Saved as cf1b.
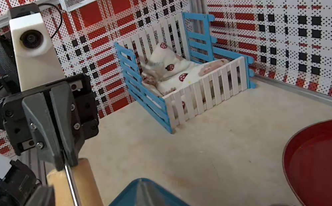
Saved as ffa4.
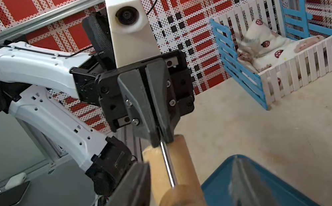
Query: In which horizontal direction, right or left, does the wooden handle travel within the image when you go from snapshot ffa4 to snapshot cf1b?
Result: left
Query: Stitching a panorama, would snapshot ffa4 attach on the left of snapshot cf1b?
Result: yes
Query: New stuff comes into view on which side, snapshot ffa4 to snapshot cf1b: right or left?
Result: right
